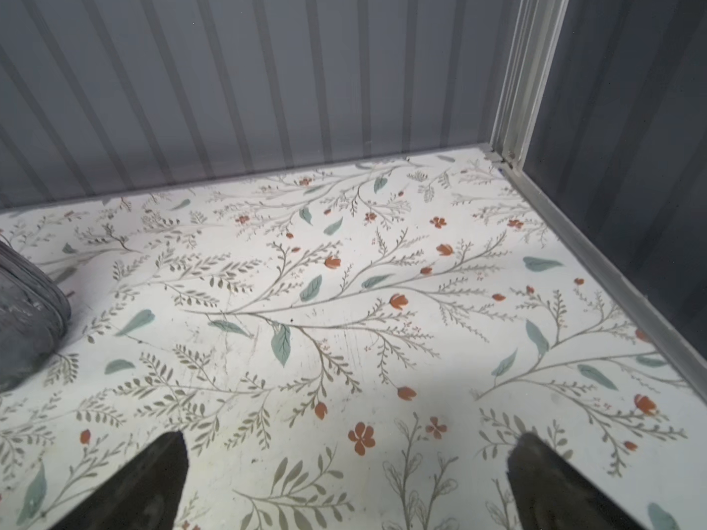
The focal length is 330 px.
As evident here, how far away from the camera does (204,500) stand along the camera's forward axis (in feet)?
0.617

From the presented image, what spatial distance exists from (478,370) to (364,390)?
0.079 meters

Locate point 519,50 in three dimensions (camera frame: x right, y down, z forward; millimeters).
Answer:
(202, -244, 406)

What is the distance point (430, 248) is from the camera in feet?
1.038

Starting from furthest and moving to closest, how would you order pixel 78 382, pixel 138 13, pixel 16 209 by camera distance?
1. pixel 16 209
2. pixel 138 13
3. pixel 78 382

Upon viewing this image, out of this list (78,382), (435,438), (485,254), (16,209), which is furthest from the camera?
(16,209)

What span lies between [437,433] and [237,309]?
17.8 centimetres

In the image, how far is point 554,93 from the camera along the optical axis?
1.292ft

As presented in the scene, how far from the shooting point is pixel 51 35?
1.134 ft

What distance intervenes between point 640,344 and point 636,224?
132mm

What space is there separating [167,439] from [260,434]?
13.4 centimetres

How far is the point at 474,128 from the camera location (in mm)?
474

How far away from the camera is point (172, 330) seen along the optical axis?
0.271 metres

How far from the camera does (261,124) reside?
1.423ft

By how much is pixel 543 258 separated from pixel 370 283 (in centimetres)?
15.5

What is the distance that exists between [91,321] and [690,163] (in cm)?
49.7

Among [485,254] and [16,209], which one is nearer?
[485,254]

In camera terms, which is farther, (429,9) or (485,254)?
(429,9)

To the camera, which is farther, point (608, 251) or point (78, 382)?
point (608, 251)

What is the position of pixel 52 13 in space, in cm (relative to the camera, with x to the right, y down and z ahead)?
(-30.8, -24.2, 33.4)

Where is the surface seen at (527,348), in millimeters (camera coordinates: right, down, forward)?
(123, 55, 240)

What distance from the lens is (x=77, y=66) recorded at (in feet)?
1.202

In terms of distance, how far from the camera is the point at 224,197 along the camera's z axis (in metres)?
0.403
